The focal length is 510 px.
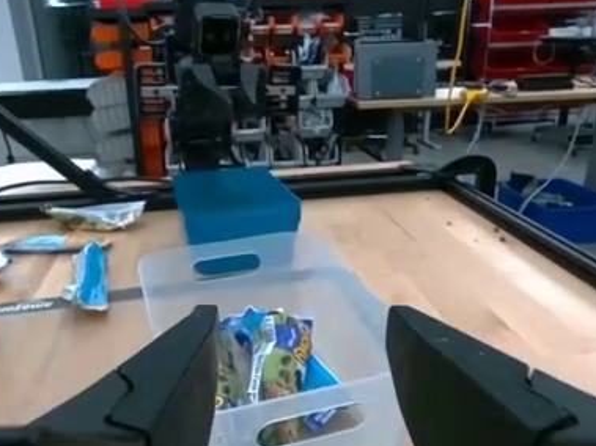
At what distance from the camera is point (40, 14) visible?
4351 mm

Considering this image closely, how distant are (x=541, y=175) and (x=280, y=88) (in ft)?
9.90

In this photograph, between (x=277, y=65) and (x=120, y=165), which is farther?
(x=120, y=165)

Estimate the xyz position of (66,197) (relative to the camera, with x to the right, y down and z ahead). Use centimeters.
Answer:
(-33.5, -3.8, 71.3)

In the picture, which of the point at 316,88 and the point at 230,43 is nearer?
the point at 230,43

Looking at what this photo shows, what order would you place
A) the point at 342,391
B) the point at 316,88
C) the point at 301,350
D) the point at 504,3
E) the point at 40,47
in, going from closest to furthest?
the point at 342,391 → the point at 301,350 → the point at 316,88 → the point at 504,3 → the point at 40,47

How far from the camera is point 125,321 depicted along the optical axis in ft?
1.44

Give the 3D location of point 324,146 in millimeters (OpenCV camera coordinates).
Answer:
(121, -361, 2458)

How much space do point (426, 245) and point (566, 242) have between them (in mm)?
142

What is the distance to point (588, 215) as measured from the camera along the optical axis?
2457mm

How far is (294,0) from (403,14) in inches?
70.28

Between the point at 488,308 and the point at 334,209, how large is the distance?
29.3 centimetres

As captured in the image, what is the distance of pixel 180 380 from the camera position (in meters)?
0.07

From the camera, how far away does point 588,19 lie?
375.7 cm

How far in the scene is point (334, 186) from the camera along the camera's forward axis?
0.77 metres

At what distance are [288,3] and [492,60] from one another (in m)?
2.18

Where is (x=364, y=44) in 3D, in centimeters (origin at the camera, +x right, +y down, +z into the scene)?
(28.2, -77.5, 226.9)

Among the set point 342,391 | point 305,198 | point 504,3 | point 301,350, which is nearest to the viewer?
point 342,391

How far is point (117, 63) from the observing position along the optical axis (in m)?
2.39

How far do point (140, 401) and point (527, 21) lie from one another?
433.7 cm

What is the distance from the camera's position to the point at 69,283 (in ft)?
1.67

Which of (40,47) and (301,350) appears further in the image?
(40,47)

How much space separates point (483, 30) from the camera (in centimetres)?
376.6
